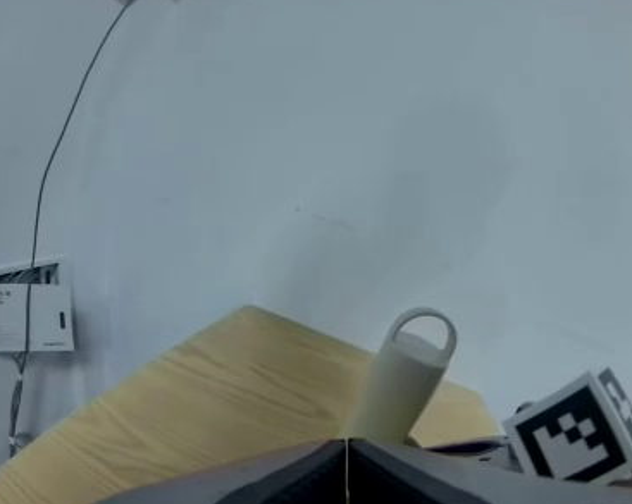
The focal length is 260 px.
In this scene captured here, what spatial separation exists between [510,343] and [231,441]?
1.922ft

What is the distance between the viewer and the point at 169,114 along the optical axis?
61.3 cm

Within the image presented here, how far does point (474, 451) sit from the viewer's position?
0.15 metres

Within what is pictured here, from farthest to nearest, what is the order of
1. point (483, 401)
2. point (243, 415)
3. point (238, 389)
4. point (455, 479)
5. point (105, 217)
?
point (105, 217) → point (483, 401) → point (238, 389) → point (243, 415) → point (455, 479)

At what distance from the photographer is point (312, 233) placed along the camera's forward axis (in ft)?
1.82

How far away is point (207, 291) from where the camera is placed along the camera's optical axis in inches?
24.38

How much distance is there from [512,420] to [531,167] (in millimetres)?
545

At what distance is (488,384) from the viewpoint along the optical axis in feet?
1.57

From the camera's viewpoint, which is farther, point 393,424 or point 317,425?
point 317,425

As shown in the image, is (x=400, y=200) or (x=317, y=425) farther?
(x=400, y=200)

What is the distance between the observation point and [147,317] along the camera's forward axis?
67.3cm

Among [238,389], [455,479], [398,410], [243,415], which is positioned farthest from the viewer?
[238,389]

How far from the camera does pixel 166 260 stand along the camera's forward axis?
64.1 centimetres

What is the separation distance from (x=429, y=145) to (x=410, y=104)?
95 mm

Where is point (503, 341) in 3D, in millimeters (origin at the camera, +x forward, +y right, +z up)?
(469, 420, -185)

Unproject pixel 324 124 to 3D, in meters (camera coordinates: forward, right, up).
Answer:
(0.535, 0.015, 0.267)

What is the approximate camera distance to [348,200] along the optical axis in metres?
0.53

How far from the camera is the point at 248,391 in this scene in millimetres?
315

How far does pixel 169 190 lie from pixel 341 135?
17.02 inches

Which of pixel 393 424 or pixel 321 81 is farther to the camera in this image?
pixel 321 81

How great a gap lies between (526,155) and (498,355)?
1.454 feet

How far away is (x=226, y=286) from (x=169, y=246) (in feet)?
0.63

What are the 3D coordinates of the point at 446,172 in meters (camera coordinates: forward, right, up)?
(0.486, 0.256, 0.167)
